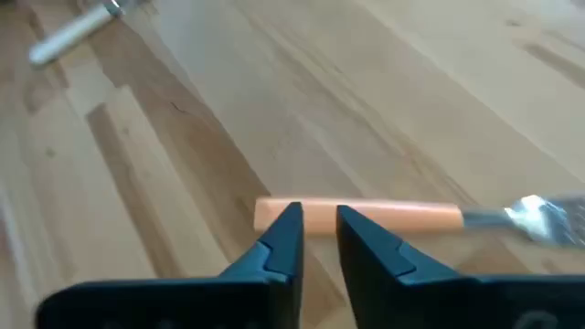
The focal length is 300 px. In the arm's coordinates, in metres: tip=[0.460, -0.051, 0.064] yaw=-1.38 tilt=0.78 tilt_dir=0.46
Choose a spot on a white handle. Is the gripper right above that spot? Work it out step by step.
White handle: at (47, 49)
Going straight down, the gripper lands at: (345, 239)
Gap right in the image: about -0.261 m
Gap up in the image: about 0.176 m
Image right, in the arm's axes = (cos(yaw), sin(yaw)) = (cos(-1.38), sin(-1.38)) = (0.190, -0.982)
Image up, in the arm's axes = (-sin(yaw), cos(yaw)) = (0.982, 0.190)
Move = gap right * image right + gap up * image up = -0.261 * (0.190, -0.982) + 0.176 * (0.982, 0.190) = (0.123, 0.290) m
New position = tip + move = (0.460, -0.051) + (0.123, 0.290) = (0.583, 0.239) m
Distance to move = sqrt(0.123^2 + 0.290^2) = 0.315 m
Lined up (within 0.02 m)? 0.315 >= 0.02, so no
